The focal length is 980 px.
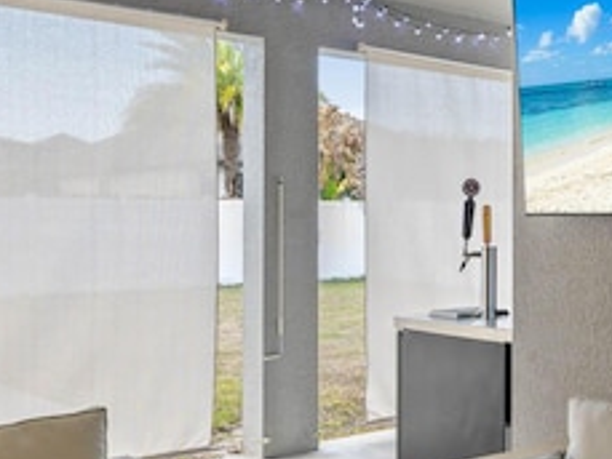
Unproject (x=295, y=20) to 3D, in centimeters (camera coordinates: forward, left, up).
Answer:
(606, 5, 124)

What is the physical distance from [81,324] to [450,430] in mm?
1986

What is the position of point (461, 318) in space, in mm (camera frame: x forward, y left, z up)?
(4747, -768, -443)

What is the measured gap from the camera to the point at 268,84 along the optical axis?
19.5 ft

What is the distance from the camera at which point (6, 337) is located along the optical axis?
487 centimetres

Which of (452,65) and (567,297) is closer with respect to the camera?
(567,297)

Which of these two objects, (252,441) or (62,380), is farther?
(252,441)

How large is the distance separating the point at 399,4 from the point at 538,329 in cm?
321

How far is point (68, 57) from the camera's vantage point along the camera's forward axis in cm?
514

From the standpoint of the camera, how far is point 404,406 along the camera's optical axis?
15.4 feet

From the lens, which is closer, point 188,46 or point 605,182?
point 605,182

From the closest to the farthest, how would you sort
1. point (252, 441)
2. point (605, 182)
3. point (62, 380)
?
point (605, 182) < point (62, 380) < point (252, 441)

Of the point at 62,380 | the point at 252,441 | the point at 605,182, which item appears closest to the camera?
the point at 605,182

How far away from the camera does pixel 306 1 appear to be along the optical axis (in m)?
6.09

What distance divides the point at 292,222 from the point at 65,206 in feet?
4.76

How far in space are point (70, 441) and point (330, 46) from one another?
363 cm

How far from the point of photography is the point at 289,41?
19.8ft

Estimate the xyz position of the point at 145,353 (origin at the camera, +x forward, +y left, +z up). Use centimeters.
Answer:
(534, 86, -68)

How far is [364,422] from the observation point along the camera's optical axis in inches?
274

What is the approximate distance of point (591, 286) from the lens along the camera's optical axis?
12.2 feet

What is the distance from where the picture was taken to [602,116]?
3.51m

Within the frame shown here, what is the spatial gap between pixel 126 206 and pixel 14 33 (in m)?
0.99

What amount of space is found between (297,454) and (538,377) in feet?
8.18
